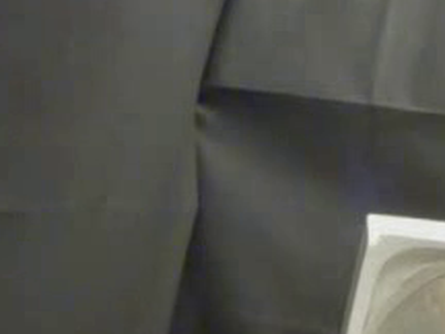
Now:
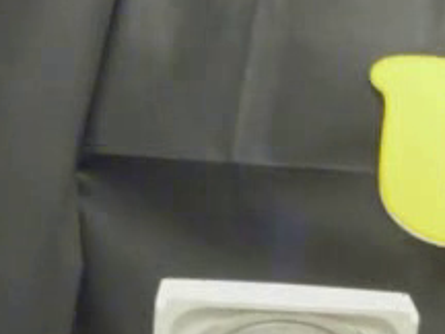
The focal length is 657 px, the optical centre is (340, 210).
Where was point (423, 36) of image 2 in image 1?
out of view
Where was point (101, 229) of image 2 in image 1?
[220, 168]
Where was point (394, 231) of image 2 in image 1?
out of view
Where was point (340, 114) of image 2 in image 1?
out of view
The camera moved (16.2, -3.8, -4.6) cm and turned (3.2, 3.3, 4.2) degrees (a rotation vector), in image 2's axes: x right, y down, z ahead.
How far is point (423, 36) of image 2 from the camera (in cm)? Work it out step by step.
Match in image 1: out of view, so can't triangulate
Depth by eye ≈ 108.5 cm
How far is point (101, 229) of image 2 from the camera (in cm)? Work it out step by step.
Match in image 1: (220, 168)
Lens distortion: too large to triangulate
Depth by eye ≈ 114.2 cm
